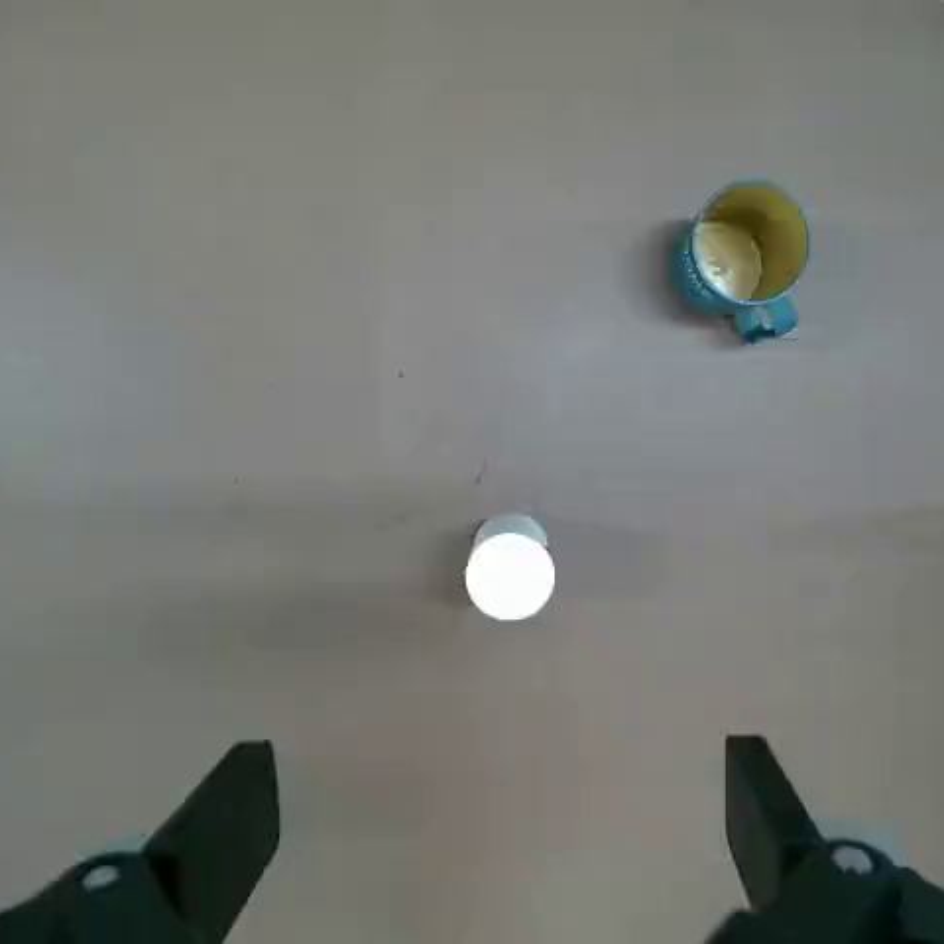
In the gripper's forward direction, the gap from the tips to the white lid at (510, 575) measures 330 millimetres.
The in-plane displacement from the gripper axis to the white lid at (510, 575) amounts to 18 millimetres to the left and 48 millimetres down.
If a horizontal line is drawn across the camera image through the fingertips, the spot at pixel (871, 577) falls above it.
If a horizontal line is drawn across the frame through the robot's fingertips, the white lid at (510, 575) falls above it.
